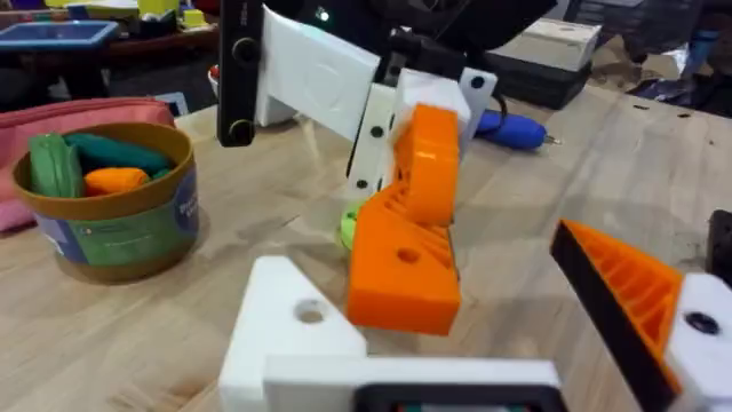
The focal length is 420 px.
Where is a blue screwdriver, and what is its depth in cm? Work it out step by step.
Position in the image: (519, 135)
Endpoints: (514, 148), (525, 116)
Apparent size = √((525 - 514)² + (148 - 116)²) = 34 px
Actual size ≈ 4.7 cm
Distance = focal length · actual size / apparent size = 420 · 4.7 / 34 = 58.1 cm
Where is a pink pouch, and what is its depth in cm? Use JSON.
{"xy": [60, 118], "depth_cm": 44.7}
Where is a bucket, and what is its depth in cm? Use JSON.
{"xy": [122, 235], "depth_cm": 33.9}
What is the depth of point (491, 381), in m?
0.100
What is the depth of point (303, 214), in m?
0.470
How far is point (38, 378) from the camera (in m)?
0.301
